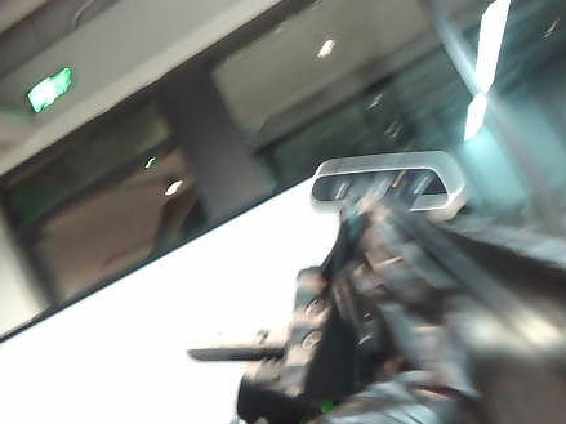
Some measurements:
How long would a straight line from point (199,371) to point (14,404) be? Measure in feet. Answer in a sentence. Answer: Point (199,371) and point (14,404) sit about 1.4 feet from each other.
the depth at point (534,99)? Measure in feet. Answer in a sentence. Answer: Seen from the camera, point (534,99) lies at a depth of 10.6 feet.
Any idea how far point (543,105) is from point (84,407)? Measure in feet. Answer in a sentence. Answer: A string stretched from point (543,105) to point (84,407) would measure 9.6 feet.
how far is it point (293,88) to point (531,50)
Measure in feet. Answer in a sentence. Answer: Taking depth into account, point (293,88) and point (531,50) are 4.5 feet apart.
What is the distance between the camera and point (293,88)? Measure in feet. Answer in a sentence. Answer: The range from the camera to point (293,88) is 11.7 feet.
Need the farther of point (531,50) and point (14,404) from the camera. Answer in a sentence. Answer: Of point (531,50) and point (14,404), the more remote from the camera is point (531,50).
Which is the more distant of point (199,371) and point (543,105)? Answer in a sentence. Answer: Of point (199,371) and point (543,105), the camera is farther from point (543,105).
